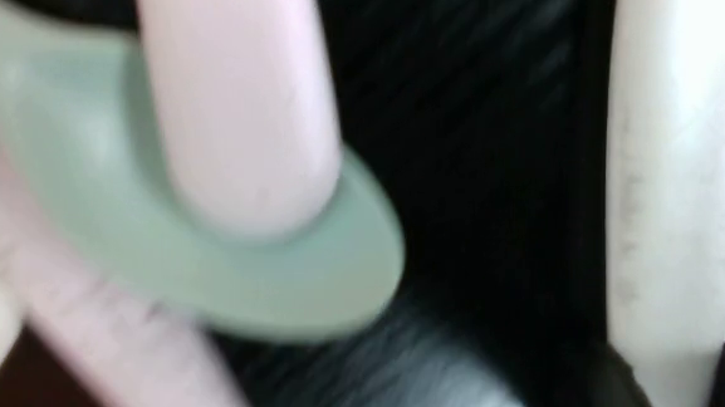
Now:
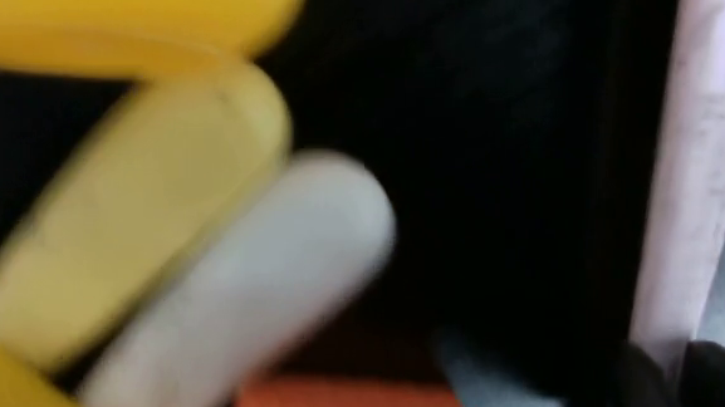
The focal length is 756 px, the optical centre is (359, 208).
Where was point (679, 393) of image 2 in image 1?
on the gripper
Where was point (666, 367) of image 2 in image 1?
on the gripper
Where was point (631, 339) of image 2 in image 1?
on the gripper
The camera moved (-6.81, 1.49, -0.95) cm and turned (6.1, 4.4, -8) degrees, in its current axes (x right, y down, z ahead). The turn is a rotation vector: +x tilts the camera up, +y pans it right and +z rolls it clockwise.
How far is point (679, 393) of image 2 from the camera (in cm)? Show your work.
In image 1: it moves with the camera, so can't triangulate
Depth by eye ~ 10.6 cm
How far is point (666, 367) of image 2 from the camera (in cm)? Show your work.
In image 1: it moves with the camera, so can't triangulate
Depth by eye ~ 11.5 cm
